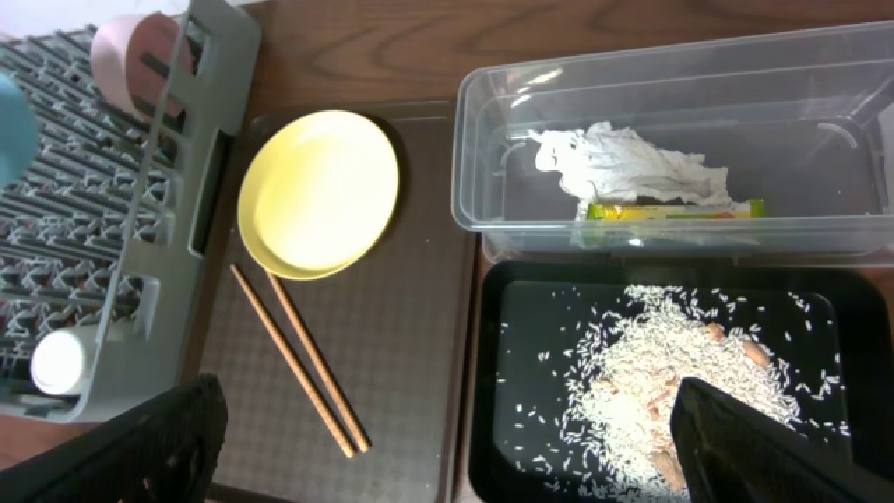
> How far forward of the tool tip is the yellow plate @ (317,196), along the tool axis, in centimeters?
The approach-axis offset between the TCP and the yellow plate @ (317,196) is 39.1cm.
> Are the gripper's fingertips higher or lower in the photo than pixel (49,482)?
In the photo, the gripper's fingertips appear higher than pixel (49,482).
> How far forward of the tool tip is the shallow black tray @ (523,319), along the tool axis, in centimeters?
The approach-axis offset between the TCP and the shallow black tray @ (523,319) is 26.0cm.
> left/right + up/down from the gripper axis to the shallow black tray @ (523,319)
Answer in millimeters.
In the gripper frame, pointing the fingers straight at the shallow black tray @ (523,319) calls for a shift of 67mm right and 146mm down.
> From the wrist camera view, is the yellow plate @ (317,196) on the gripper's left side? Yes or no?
yes
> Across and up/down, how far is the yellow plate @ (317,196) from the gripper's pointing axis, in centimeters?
To center the yellow plate @ (317,196) on the tool axis, the gripper moves 13.6cm left and 7.8cm down.
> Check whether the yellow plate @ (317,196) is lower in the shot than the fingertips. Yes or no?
No.
